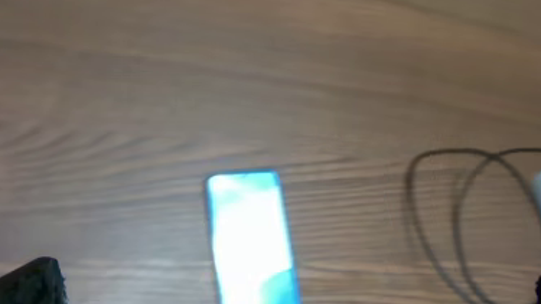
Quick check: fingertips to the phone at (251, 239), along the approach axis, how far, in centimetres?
Close to 28.4 centimetres.
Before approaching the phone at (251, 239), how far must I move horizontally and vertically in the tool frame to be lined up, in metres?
Shift 0.040 metres left and 0.234 metres down.
